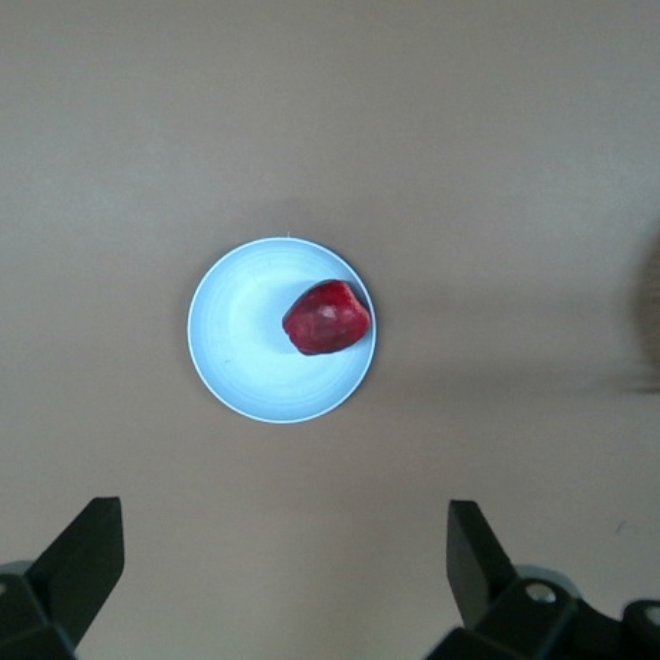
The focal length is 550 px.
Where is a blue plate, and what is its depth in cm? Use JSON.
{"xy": [247, 359], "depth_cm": 60.4}
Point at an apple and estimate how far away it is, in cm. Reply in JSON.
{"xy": [325, 321], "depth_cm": 53.6}
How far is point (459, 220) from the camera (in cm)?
59.4
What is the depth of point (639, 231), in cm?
59.6
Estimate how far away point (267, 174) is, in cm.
58.6
